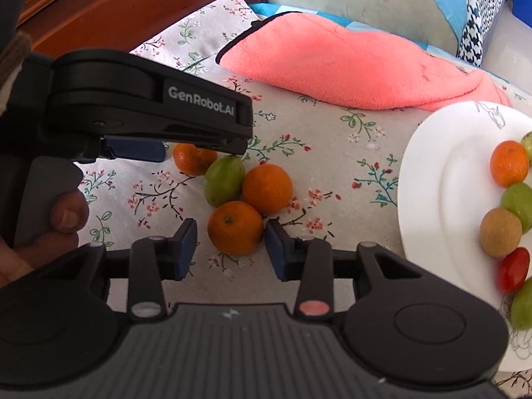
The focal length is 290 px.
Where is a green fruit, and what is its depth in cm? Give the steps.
Pixel: (226, 173)
Edges: (204, 188), (244, 171)
Span in pixels = sqrt((244 - 204)**2 + (188 - 171)**2) = 43 px
Physical span ~ 2.8 cm
Depth = focal length * physical span / span in pixels = 290 * 2.8 / 43 = 18.9 cm
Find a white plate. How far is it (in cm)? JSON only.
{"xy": [447, 188], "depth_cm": 14.5}
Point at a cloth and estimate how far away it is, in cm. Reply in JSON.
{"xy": [305, 53], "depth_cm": 24.3}
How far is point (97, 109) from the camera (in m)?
0.078
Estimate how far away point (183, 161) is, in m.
0.201
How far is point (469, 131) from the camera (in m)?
0.160
